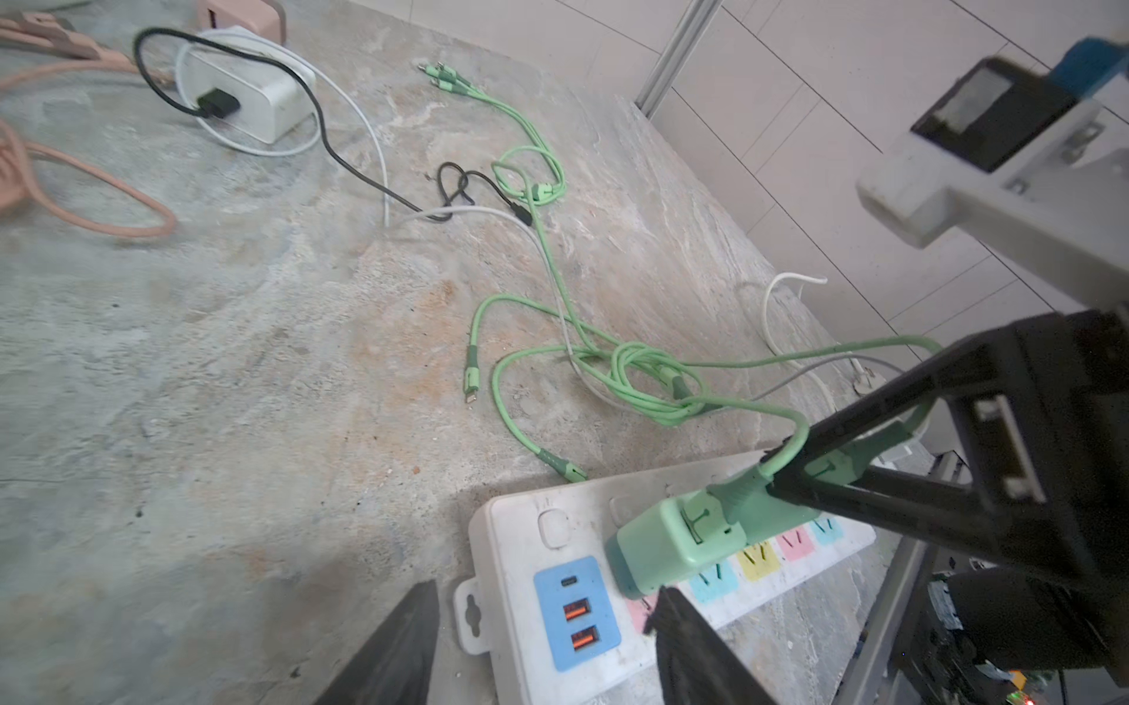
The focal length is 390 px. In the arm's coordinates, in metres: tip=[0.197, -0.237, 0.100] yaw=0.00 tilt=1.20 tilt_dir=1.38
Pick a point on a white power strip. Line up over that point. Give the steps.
White power strip: at (538, 530)
Going straight down, the gripper lands at: (438, 654)
Gap right in the image: about 0.031 m
Gap up in the image: about 0.041 m
Image right, in the arm's axes = (cos(yaw), sin(yaw)) = (cos(0.00), sin(0.00)) = (1.000, 0.000)
Image up, in the arm's axes = (-sin(yaw), cos(yaw)) = (0.000, 1.000)
Move = gap right * image right + gap up * image up = 0.031 * (1.000, 0.000) + 0.041 * (0.000, 1.000) = (0.031, 0.041) m
Target = tip + move = (0.197, -0.237) + (0.031, 0.041) = (0.228, -0.196) m
Distance to move = sqrt(0.031^2 + 0.041^2) = 0.051 m
Lined up before the move (within 0.02 m)? 0.051 >= 0.02, so no
